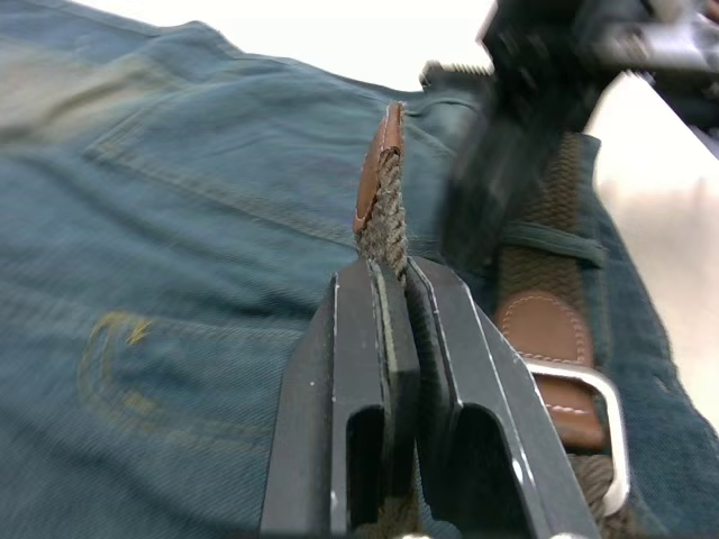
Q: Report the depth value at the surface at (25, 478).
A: 11.4 cm.
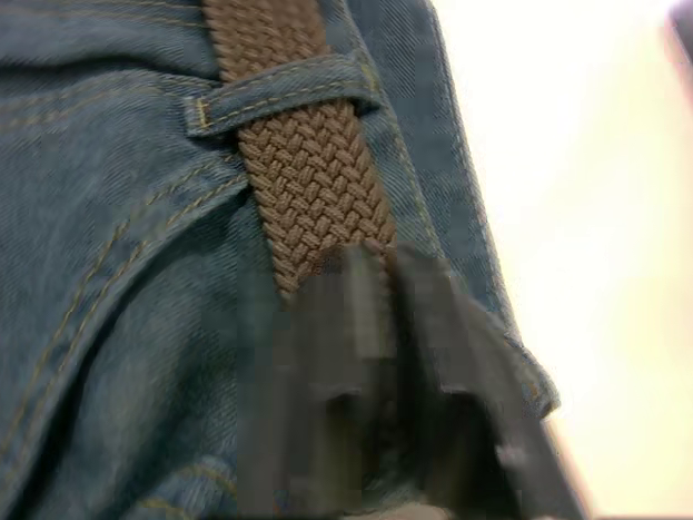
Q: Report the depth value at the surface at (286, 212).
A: 9.7 cm.
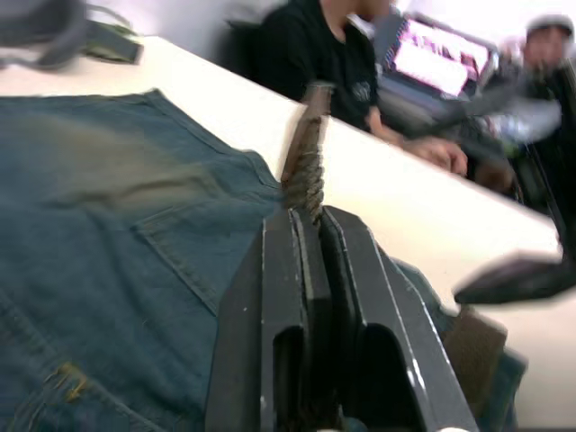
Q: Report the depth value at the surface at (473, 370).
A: 20.2 cm.
